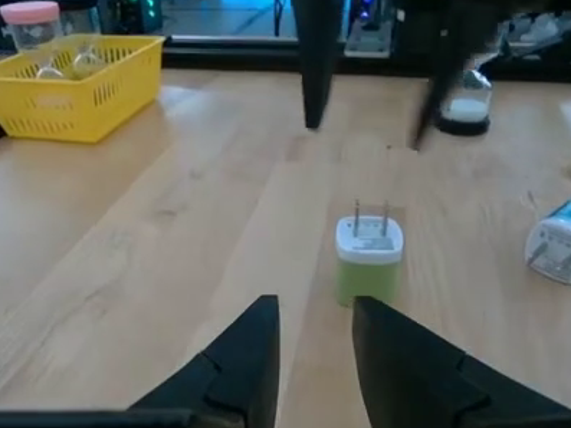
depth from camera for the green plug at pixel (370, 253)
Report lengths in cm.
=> That's 20.4 cm.
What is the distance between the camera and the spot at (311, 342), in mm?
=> The depth is 204 mm.
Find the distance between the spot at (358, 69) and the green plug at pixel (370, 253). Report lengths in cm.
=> It's about 38.1 cm.
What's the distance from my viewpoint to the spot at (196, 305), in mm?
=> Approximately 225 mm.
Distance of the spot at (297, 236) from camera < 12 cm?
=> No
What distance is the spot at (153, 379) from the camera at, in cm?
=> Roughly 18.7 cm.
